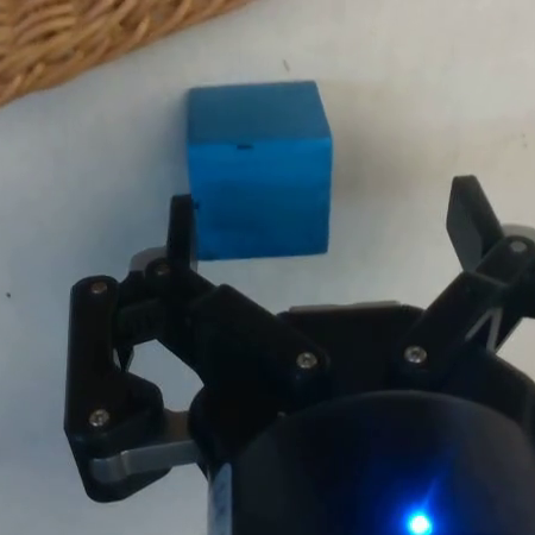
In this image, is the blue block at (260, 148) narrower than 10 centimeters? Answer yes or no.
Yes
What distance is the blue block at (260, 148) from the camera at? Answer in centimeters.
24 centimeters
